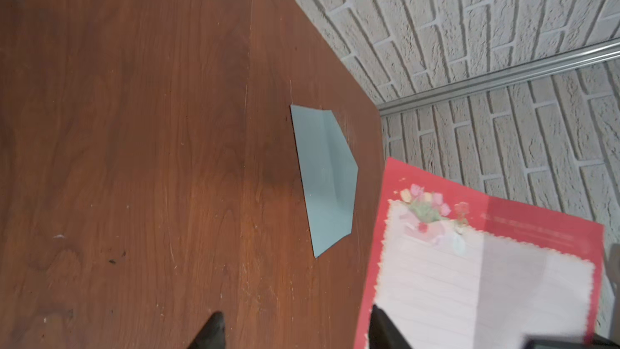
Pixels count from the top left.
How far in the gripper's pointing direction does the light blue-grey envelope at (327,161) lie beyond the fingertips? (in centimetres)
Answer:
39.2 cm
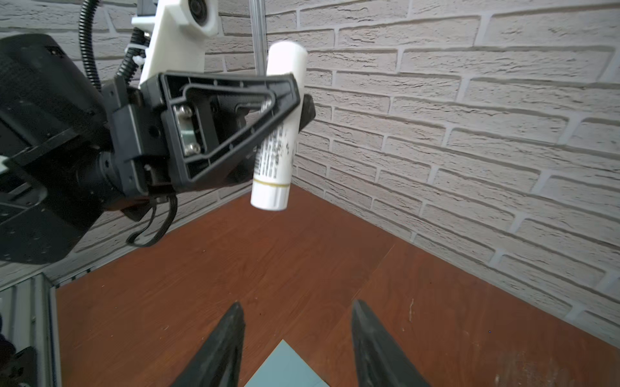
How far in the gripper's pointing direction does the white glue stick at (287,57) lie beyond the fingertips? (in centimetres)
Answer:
8.0 cm
